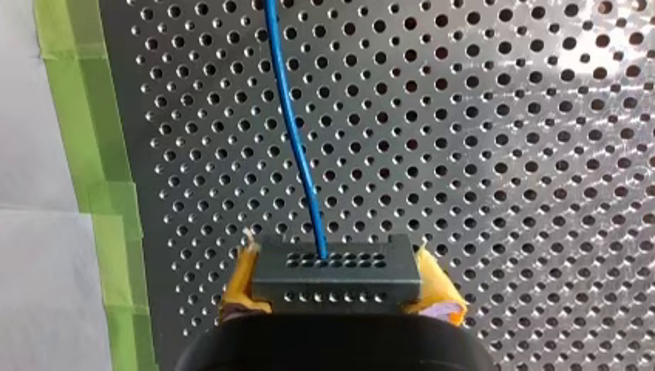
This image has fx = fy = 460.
Query: For the log: distance between the spot at pixel x=226, y=232 and the perforated metal worktop at x=502, y=155?
Result: Roughly 21.2 centimetres
Query: Checking: how far is the perforated metal worktop at x=502, y=155 from my camera right now?
Result: Roughly 32.3 centimetres
Query: Where along the depth axis is the spot at pixel x=447, y=303, counting from the camera?
Result: Roughly 10.3 centimetres
Query: So how far away from us is the spot at pixel x=493, y=353 in this picture?
Result: Roughly 36.5 centimetres
